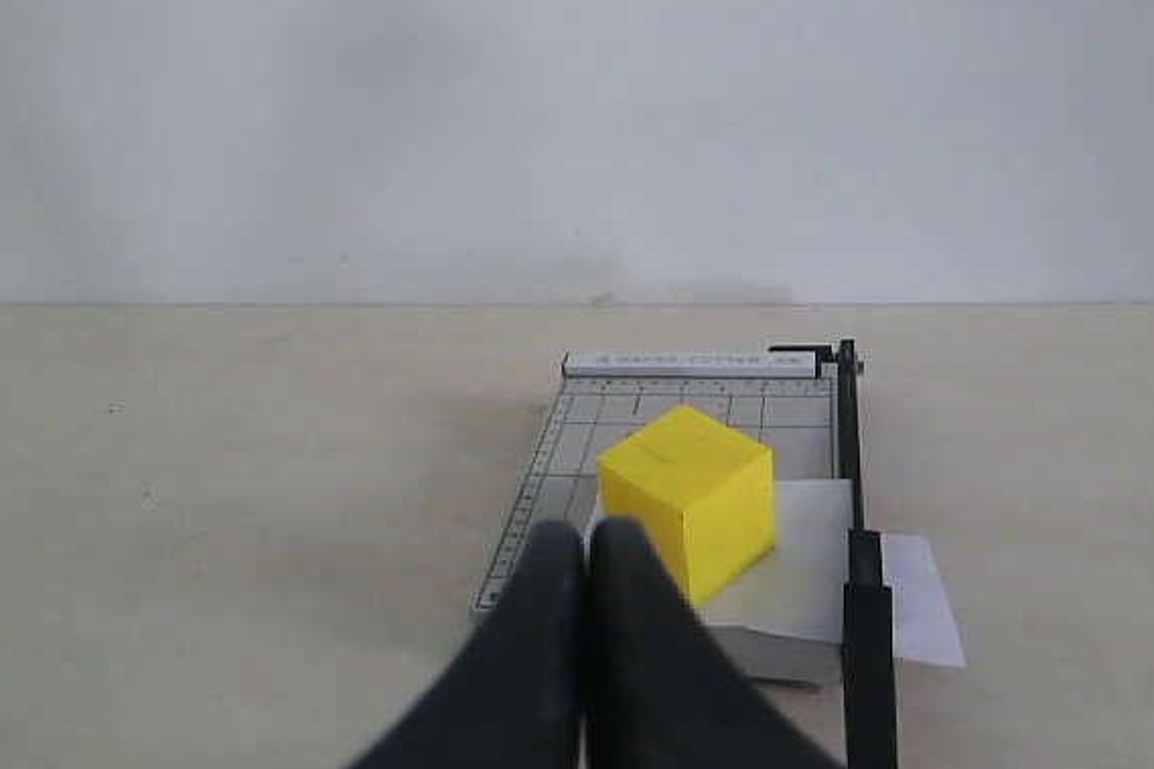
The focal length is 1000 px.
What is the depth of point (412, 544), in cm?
59.6
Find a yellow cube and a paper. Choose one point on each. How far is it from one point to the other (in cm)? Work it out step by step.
Yellow cube: pixel (688, 475), depth ≈ 46.6 cm
Paper: pixel (787, 597), depth ≈ 47.3 cm
Offset across the image ≈ 7.5 cm
Depth offset = 47.3 - 46.6 = 0.7 cm
Total distance = √(offset across the image² + depth offset²) = √(7.5² + 0.7²) = 7.5 cm
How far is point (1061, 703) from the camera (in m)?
0.450
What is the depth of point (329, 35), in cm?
75.2
